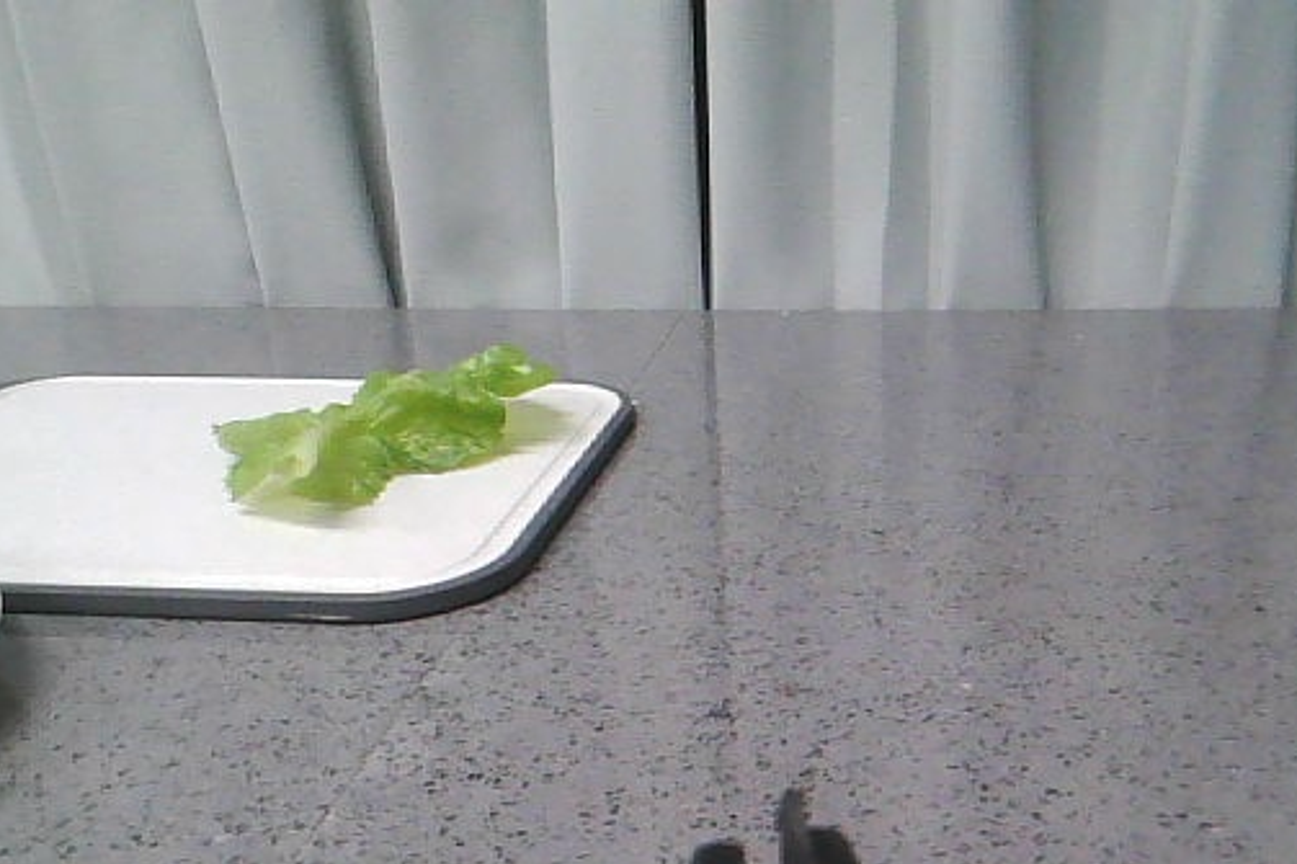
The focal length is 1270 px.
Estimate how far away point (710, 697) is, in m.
0.340
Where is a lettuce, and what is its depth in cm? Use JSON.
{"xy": [375, 426], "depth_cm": 50.2}
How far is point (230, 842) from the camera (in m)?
0.285
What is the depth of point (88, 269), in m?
0.806
